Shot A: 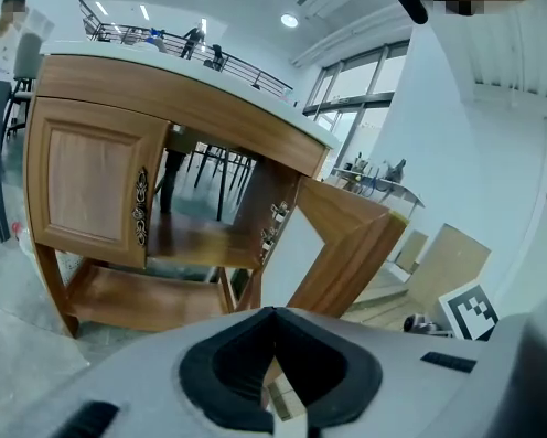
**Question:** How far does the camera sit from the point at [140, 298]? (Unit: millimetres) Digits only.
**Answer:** 442

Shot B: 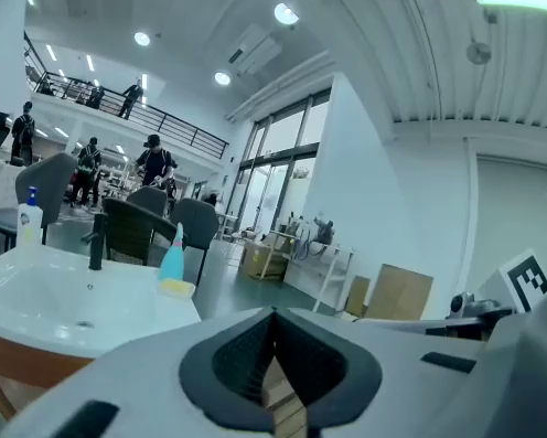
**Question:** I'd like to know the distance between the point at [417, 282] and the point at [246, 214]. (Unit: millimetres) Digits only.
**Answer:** 4059

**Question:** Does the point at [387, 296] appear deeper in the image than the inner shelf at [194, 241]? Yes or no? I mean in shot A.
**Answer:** Yes.

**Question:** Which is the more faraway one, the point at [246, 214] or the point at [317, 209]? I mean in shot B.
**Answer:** point at [246, 214]

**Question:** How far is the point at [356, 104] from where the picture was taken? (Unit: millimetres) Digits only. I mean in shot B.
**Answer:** 2465

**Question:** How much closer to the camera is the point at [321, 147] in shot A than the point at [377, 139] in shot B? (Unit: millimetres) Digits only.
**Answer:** 1772

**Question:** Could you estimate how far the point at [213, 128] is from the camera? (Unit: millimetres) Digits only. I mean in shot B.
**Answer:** 5768

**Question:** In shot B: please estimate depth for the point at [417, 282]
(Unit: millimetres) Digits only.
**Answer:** 1387

